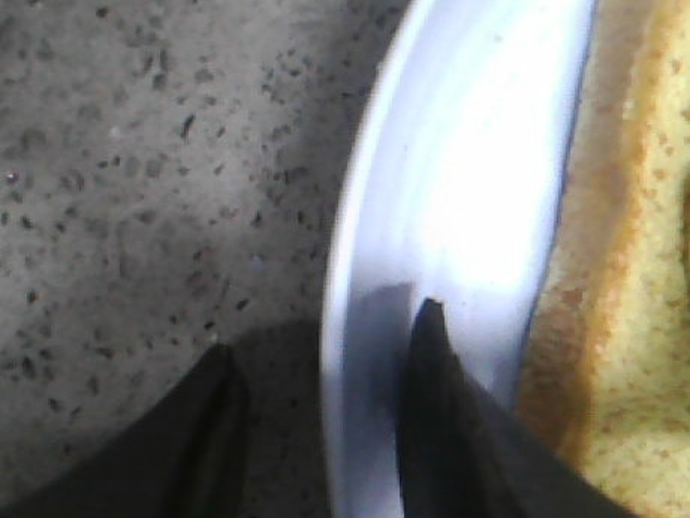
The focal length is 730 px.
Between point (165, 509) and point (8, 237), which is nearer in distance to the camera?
point (165, 509)

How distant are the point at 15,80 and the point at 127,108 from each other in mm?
17

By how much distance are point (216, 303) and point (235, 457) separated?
2.6 centimetres

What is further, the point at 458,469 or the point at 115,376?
the point at 115,376

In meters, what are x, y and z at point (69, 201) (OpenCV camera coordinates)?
(-0.044, -0.009, 0.117)

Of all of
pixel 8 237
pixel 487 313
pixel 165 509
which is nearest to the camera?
pixel 165 509

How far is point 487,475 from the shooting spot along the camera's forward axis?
8.5 centimetres

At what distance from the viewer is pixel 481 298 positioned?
0.448ft

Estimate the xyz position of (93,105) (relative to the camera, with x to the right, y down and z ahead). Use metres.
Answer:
(-0.040, -0.025, 0.117)

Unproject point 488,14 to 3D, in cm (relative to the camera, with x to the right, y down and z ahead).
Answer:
(2.5, -4.3, 12.7)

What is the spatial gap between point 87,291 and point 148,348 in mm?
14

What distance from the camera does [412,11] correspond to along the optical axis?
0.100 m

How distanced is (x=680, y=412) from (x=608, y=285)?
0.027 metres

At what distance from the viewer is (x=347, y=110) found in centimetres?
13.3

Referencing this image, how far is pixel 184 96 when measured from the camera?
0.401 feet

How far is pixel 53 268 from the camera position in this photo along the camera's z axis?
11.7 centimetres

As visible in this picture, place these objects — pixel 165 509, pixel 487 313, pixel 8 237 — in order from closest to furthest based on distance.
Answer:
pixel 165 509 → pixel 8 237 → pixel 487 313

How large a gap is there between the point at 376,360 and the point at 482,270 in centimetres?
2.8

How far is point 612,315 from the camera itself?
0.416ft

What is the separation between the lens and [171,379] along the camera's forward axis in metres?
0.126

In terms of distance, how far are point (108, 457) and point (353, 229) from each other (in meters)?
0.042

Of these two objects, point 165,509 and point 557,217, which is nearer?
point 165,509

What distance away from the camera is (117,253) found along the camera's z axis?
121 mm
